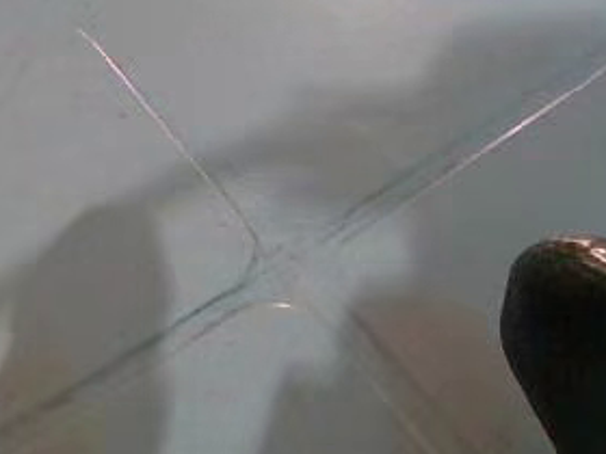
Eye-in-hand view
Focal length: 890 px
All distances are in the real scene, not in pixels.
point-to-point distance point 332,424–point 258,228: 1.6 inches.
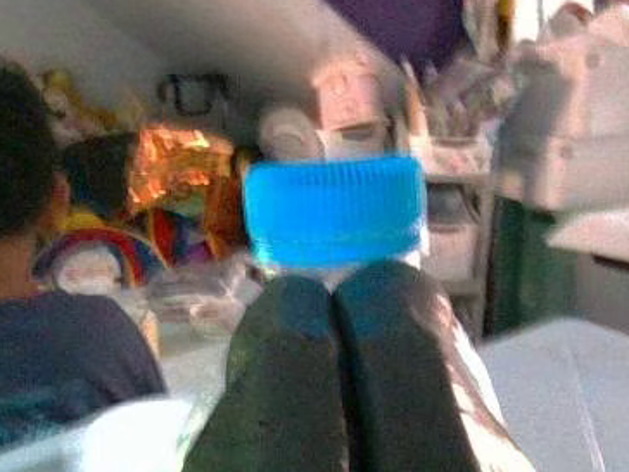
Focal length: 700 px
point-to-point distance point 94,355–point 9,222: 6.0 inches.
